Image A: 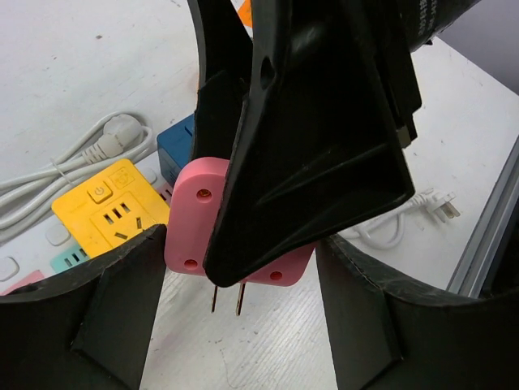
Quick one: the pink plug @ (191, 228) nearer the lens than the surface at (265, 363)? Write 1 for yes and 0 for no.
1
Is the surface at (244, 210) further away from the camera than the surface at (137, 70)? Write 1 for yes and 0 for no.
0
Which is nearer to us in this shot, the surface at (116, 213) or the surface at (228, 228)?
the surface at (228, 228)
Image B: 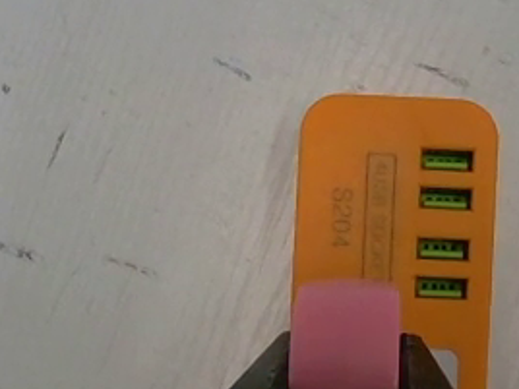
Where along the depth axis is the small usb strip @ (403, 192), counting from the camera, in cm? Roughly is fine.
18 centimetres
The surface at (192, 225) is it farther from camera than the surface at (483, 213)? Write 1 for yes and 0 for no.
1
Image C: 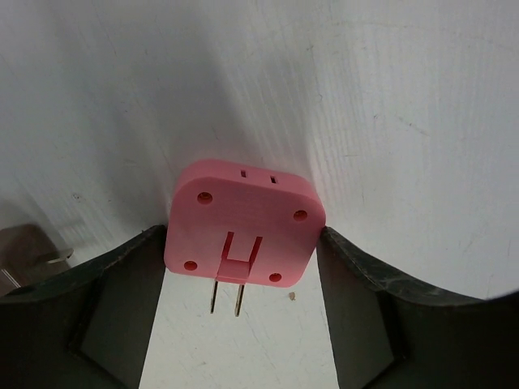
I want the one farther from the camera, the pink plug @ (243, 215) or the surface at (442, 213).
the surface at (442, 213)
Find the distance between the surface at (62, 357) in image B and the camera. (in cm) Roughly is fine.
22 centimetres
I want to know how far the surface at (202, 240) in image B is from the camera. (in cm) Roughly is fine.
22 centimetres
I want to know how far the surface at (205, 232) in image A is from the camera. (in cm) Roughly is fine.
13 centimetres
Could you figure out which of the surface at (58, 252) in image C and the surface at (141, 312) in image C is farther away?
the surface at (58, 252) in image C
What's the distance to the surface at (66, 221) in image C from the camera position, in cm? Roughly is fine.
14 centimetres
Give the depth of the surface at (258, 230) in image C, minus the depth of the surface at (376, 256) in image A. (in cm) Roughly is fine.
-20 centimetres
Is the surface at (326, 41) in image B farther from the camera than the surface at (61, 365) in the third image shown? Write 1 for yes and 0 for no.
1
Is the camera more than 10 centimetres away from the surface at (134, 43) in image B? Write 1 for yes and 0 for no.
1
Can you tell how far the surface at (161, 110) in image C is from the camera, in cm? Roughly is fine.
12 centimetres
